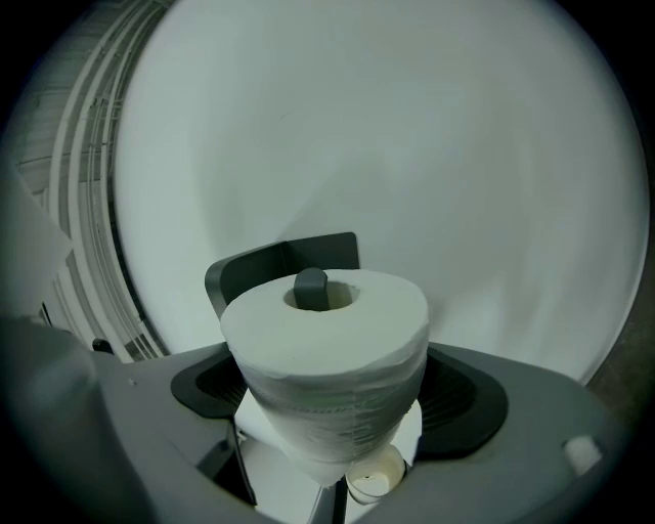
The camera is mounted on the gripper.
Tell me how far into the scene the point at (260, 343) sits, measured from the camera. The camera is separated from the point at (260, 343) by 5.5cm.
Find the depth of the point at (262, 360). The camera depth at the point at (262, 360) is 4.8cm.
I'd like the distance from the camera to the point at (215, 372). The range from the camera to the point at (215, 372) is 5.1cm.
